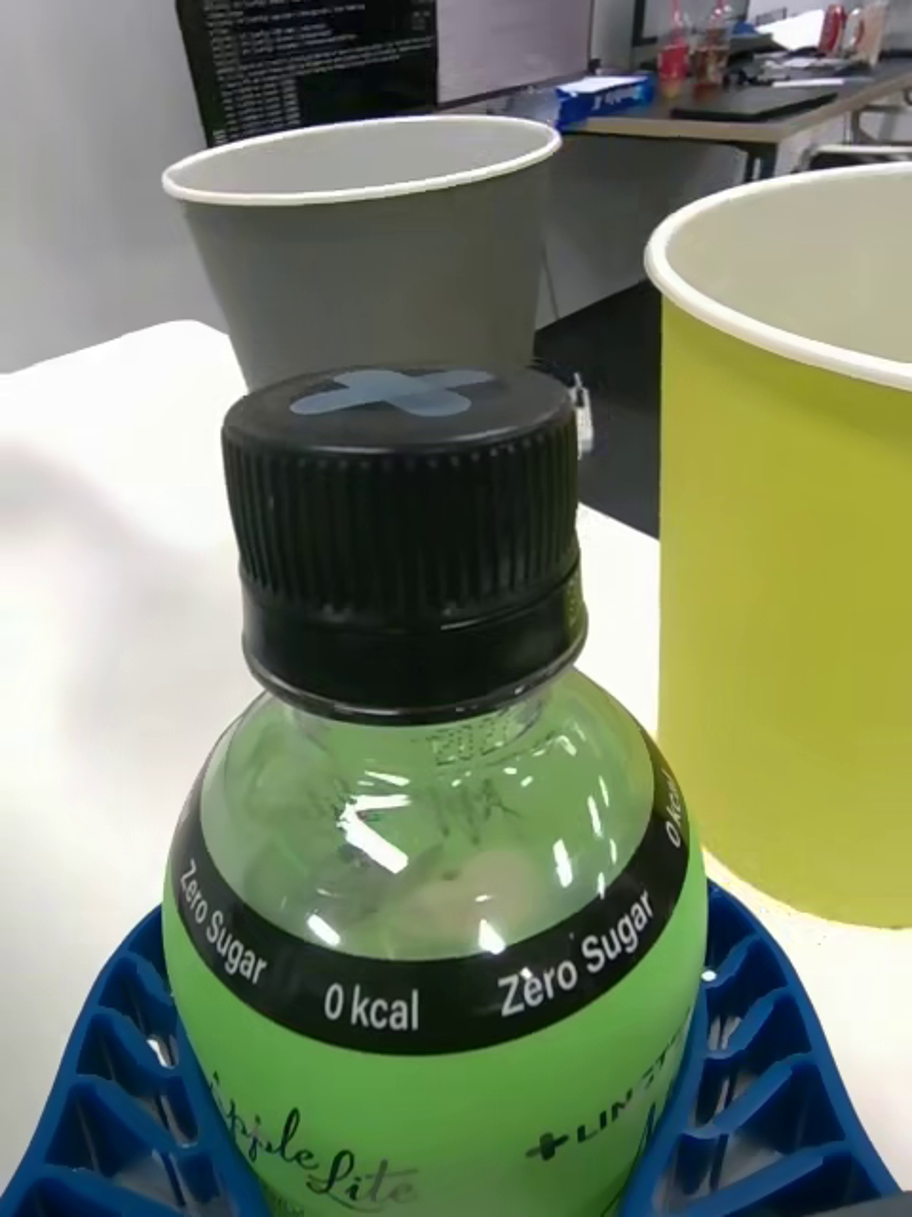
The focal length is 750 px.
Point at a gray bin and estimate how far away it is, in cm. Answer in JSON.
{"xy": [441, 238], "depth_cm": 33.6}
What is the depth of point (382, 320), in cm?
35.8
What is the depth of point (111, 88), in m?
1.448
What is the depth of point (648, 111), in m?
1.820
